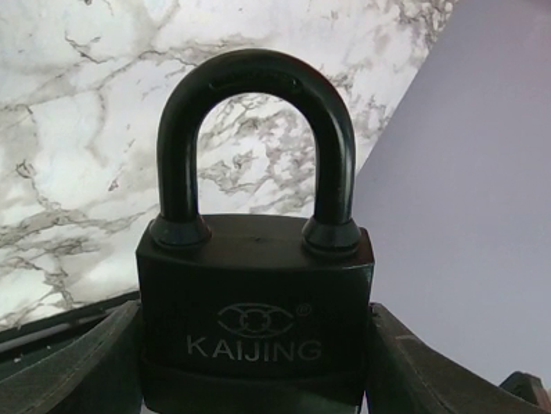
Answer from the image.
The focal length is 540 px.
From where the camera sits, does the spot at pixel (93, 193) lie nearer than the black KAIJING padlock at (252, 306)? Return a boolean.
false
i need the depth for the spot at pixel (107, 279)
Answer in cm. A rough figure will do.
41 cm
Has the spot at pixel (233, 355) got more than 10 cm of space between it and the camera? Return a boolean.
true
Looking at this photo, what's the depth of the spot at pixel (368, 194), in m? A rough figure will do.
0.75 m
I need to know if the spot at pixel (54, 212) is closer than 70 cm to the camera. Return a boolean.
true
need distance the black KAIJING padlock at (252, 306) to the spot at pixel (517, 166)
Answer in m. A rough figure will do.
0.61 m
